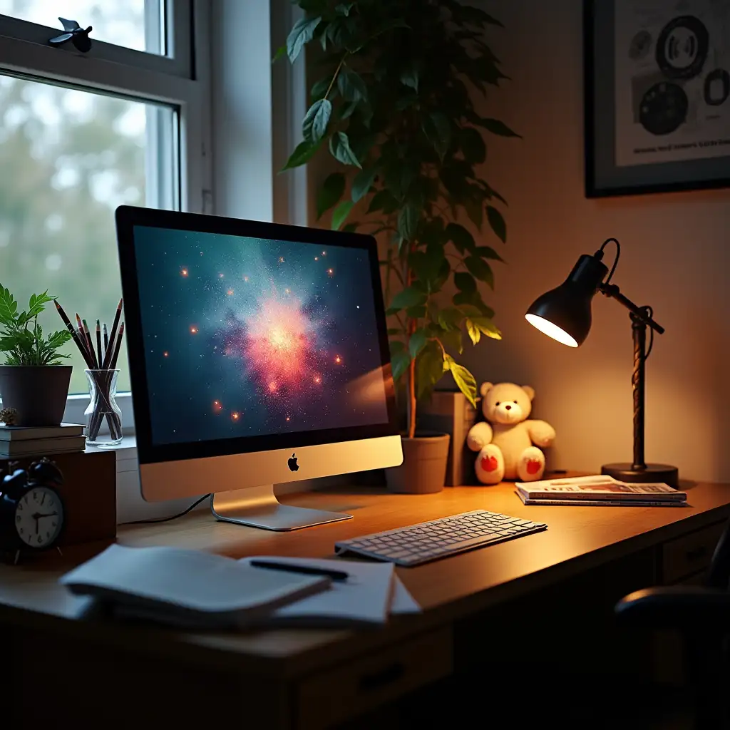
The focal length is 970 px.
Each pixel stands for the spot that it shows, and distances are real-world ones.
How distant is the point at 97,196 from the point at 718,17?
1.36 metres

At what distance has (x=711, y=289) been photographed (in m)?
2.11

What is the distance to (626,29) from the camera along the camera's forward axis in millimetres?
2160

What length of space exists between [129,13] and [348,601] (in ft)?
4.87

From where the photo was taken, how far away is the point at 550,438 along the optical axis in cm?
216

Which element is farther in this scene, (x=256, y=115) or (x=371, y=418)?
(x=256, y=115)

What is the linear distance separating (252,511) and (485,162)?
3.75 ft

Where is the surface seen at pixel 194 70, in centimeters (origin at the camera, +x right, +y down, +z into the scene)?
(-38, -66, 218)

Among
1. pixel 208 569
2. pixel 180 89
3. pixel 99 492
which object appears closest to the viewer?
pixel 208 569

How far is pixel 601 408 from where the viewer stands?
225 centimetres

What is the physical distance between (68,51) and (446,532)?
1.19 m

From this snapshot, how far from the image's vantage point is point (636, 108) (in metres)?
2.17

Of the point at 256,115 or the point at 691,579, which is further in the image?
the point at 256,115

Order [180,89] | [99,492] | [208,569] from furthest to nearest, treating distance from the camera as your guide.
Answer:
[180,89] → [99,492] → [208,569]

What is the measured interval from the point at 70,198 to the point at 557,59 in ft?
3.79

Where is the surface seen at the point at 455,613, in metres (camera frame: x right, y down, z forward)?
(0.11, 0.30, 1.16)

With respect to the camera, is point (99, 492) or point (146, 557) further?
point (99, 492)

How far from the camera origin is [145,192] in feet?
7.00

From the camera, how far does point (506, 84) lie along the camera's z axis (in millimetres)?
2361

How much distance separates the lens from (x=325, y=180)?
7.13 ft

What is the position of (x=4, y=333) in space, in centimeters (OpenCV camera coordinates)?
(-58, -5, 157)

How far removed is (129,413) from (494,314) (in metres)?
0.89

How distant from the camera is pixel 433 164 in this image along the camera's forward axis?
2338 millimetres
